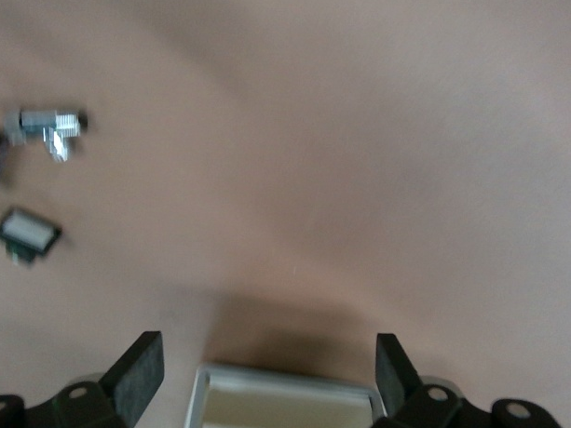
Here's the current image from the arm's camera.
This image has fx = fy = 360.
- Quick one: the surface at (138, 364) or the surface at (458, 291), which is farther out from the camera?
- The surface at (458, 291) is the more distant one.
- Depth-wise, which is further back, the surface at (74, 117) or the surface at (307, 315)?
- The farther one is the surface at (307, 315).
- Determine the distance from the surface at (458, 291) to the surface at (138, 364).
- Straight line: 39.4 cm.
